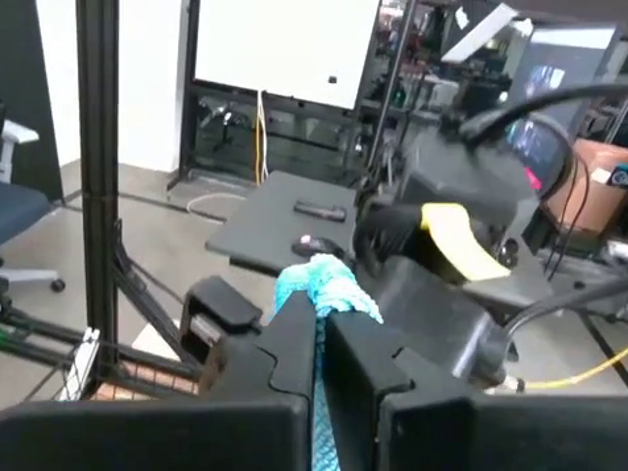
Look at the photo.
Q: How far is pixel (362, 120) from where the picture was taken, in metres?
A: That's 3.542 metres.
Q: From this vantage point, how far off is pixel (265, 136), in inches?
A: Estimated at 142.5 inches.
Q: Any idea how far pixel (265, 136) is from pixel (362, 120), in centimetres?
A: That's roughly 80.6 centimetres.
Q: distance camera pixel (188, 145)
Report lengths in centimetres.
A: Estimated at 363.9 centimetres.
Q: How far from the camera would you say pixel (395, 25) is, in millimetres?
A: Roughly 3277 millimetres.
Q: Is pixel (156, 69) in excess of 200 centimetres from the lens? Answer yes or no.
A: Yes.
